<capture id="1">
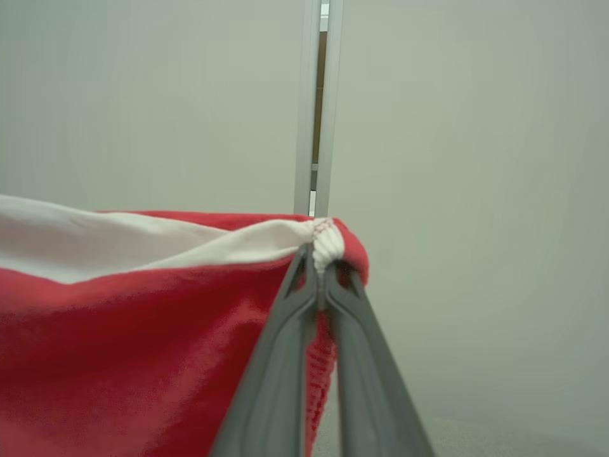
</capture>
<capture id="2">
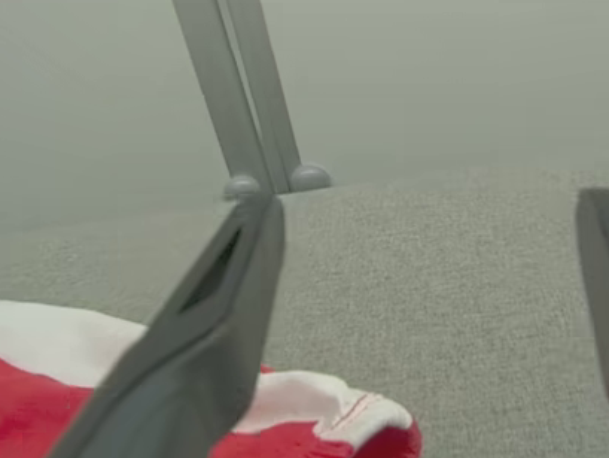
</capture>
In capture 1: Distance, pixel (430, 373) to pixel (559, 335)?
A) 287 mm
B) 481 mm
A)
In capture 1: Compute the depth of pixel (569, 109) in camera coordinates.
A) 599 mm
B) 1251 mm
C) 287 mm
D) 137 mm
A)
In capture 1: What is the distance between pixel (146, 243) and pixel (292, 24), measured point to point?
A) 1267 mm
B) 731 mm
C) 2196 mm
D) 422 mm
B)
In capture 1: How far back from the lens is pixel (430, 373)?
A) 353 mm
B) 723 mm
B)
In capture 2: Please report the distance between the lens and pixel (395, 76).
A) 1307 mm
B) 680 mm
B)
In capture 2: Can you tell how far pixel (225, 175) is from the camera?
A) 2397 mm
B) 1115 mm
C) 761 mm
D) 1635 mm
C)
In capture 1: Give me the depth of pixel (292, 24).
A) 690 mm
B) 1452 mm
A)
